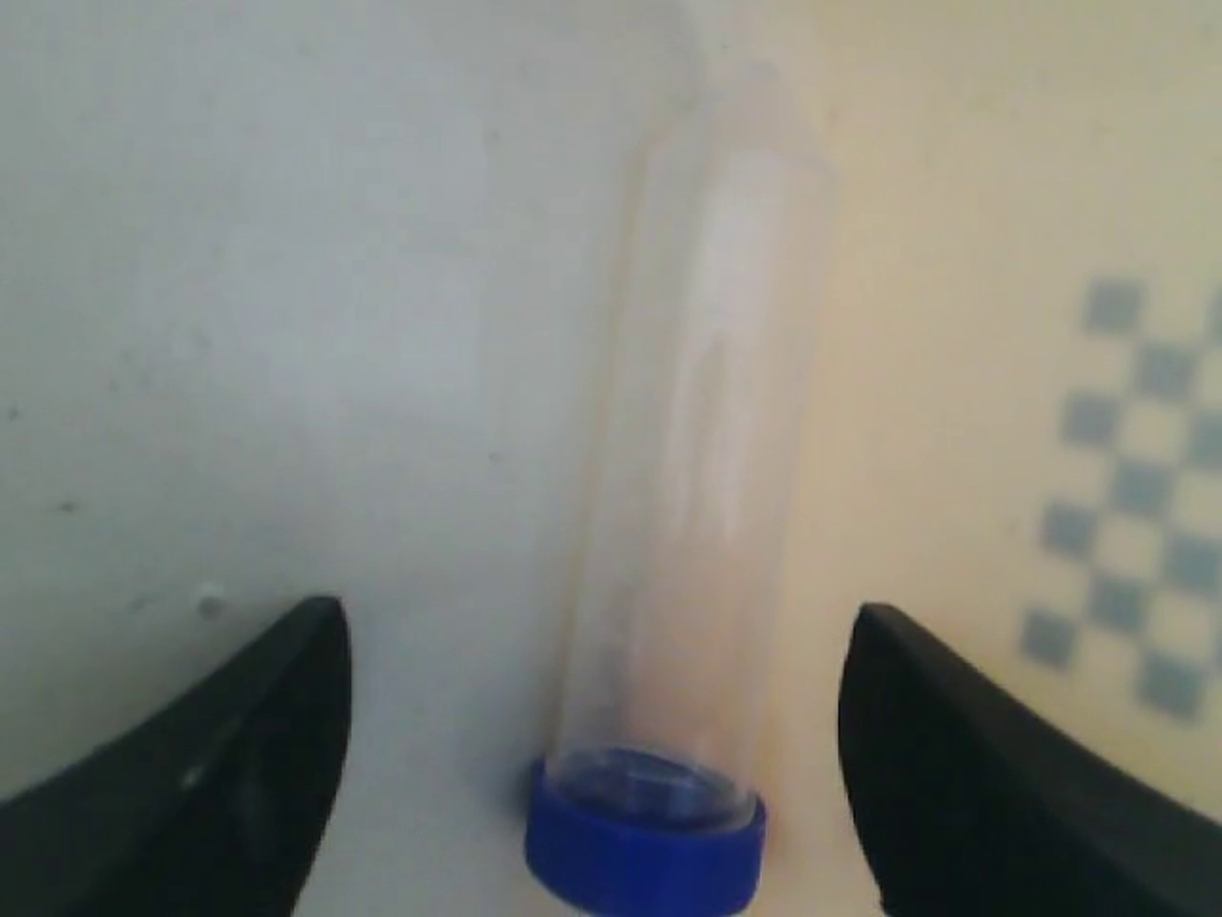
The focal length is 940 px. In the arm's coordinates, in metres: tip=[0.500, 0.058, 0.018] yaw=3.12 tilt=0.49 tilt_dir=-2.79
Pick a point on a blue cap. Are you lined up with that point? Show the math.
Blue cap: at (648, 853)
Going straight down, the gripper lands at: (551, 622)
Gap right in the image ≈ 0.001 m
Gap up in the image ≈ -0.019 m
Image right, in the arm's axes = (cos(yaw), sin(yaw)) = (cos(3.12), sin(3.12)) = (-1.000, 0.022)
Image up, in the arm's axes = (-sin(yaw), cos(yaw)) = (-0.022, -1.000)
Move = gap right * image right + gap up * image up = 0.001 * (-1.000, 0.022) + (-0.019) * (-0.022, -1.000) = (-0.001, 0.019) m
Goal = tip + move = (0.500, 0.058) + (-0.001, 0.019) = (0.499, 0.077) m
Distance to move = sqrt((-0.001)^2 + 0.019^2) = 0.019 m
Lined up (within 0.02 m)? 0.019 < 0.02, so yes
